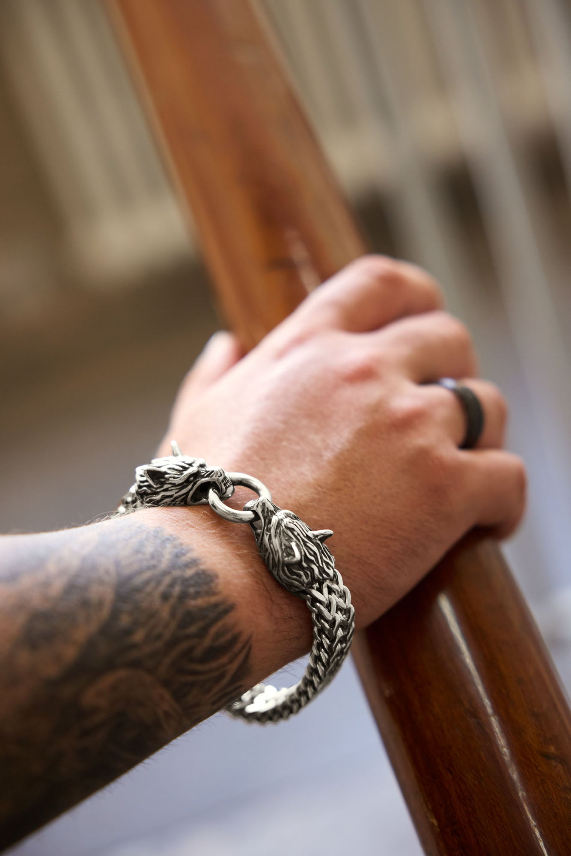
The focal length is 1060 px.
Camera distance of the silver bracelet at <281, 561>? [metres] The silver bracelet at <281, 561> sits about 0.267 metres away.
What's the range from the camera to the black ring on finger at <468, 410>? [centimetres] About 33.2 centimetres from the camera.
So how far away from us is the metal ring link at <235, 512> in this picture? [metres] Looks like 0.272 metres.
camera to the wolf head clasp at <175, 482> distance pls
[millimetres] It's about 282 millimetres away.
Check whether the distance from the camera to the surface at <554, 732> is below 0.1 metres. no
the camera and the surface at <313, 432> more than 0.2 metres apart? yes
